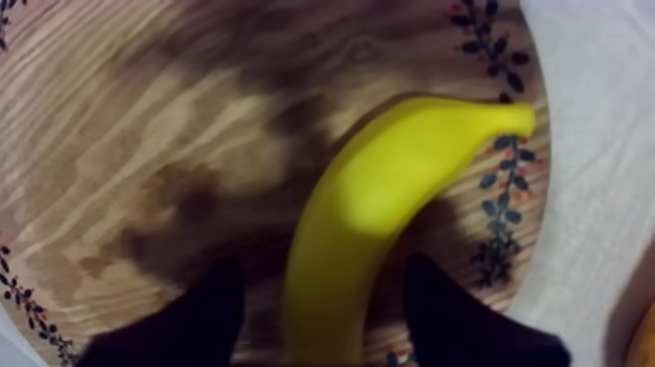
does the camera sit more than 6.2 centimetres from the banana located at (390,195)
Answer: yes
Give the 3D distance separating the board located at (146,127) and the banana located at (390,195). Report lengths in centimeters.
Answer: About 10.2 centimetres, straight-line.
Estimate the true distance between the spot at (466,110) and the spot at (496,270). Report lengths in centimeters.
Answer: About 6.8 centimetres, straight-line.
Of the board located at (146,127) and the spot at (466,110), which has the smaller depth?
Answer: The spot at (466,110) is closer.
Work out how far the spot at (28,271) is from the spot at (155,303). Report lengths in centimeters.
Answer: Approximately 8.2 centimetres.
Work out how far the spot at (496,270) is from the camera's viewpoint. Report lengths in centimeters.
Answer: Maybe 14.3 centimetres.
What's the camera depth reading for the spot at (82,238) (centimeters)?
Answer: It's roughly 14.9 centimetres from the lens.
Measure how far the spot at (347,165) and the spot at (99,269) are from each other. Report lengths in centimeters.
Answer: Roughly 13.0 centimetres.
